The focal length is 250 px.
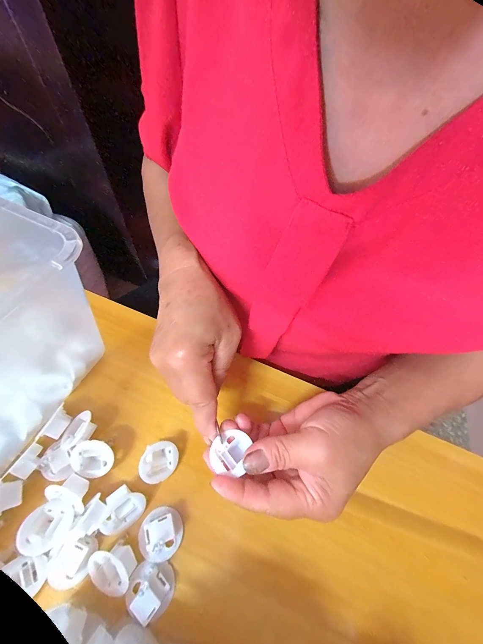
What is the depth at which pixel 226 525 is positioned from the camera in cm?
20.9

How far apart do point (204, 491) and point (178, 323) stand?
153 millimetres

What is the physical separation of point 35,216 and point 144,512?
0.24 metres

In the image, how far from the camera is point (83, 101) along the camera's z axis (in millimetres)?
469

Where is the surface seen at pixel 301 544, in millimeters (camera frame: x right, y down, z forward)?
(51, 187, 210)

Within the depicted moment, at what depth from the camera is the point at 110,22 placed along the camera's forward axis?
0.46 metres

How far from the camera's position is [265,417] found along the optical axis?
250mm

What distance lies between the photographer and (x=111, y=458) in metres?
0.21

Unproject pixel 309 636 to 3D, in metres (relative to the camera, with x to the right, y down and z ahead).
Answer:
(0.049, 0.226, 0.179)

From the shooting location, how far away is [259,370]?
0.28m

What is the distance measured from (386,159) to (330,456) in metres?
0.18

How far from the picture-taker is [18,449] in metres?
0.21

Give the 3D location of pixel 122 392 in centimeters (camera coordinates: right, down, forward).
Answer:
(-12.3, 7.2, 25.8)

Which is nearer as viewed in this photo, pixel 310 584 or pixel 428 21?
pixel 428 21

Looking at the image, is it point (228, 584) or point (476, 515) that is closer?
point (228, 584)

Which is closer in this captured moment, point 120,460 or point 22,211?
point 22,211

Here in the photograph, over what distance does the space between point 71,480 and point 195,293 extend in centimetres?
18.0

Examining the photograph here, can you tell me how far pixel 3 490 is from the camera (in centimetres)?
19.2

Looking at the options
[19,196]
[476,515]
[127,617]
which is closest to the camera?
[127,617]

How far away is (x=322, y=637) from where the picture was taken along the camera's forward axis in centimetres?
17.9

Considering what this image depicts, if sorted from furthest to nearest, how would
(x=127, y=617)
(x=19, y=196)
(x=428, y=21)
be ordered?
1. (x=19, y=196)
2. (x=127, y=617)
3. (x=428, y=21)

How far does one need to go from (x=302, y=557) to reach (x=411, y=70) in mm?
317

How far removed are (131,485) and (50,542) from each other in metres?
0.06
